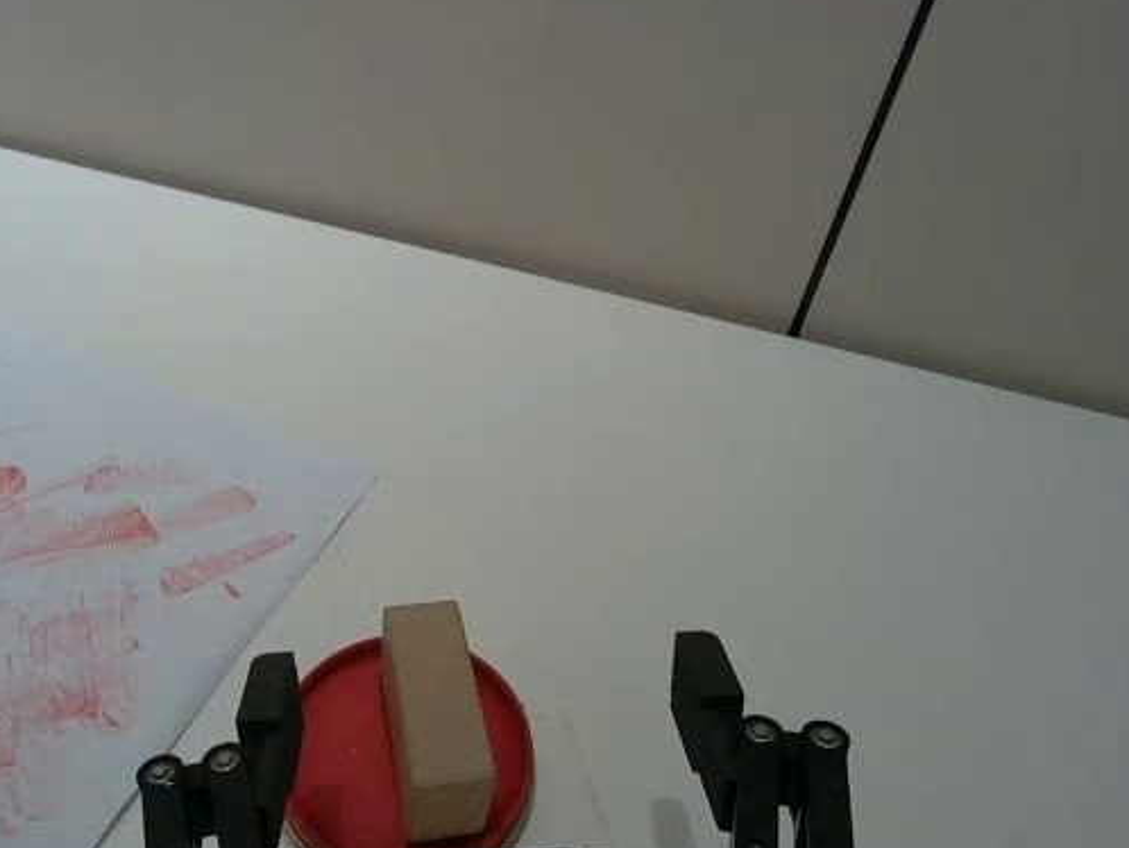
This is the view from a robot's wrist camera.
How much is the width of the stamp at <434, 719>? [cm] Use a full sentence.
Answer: The stamp at <434, 719> is roughly 1.8cm across.
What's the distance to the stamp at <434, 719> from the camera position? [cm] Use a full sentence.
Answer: The estimated depth of the stamp at <434, 719> from the camera is 18.6cm.
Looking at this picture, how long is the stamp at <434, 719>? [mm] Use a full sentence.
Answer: Lengthwise, the stamp at <434, 719> comes in at around 50mm.
